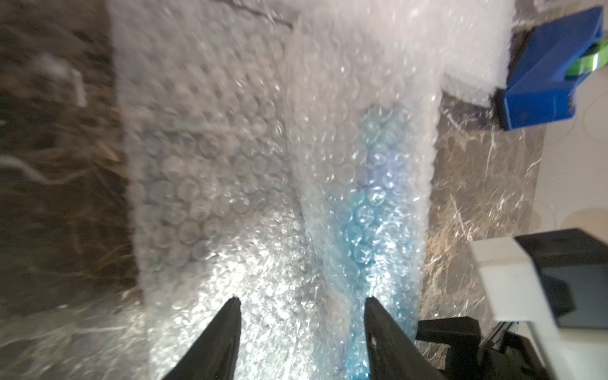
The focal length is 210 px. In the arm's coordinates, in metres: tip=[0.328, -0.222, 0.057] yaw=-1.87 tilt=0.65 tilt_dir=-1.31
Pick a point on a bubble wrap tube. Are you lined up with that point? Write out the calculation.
Bubble wrap tube: pixel (222, 240)
Where the gripper would land if it went straight down: (261, 266)
Offset right in the picture ≈ -0.023 m
Offset up in the picture ≈ 0.020 m
Picture right, in the arm's axes = (cos(yaw), sin(yaw)) = (cos(-1.87), sin(-1.87)) = (-0.295, -0.956)
Picture up, in the arm's axes = (-sin(yaw), cos(yaw)) = (0.956, -0.295)
Move = offset right × picture right + offset up × picture up = -0.023 × (-0.295, -0.956) + 0.020 × (0.956, -0.295) = (0.026, 0.016) m
New position = tip + move = (0.328, -0.222) + (0.026, 0.016) = (0.354, -0.206) m
Length of the move = √(0.026² + 0.016²) = 0.031 m
Lined up (within 0.02 m)? 0.031 ≥ 0.02, so no
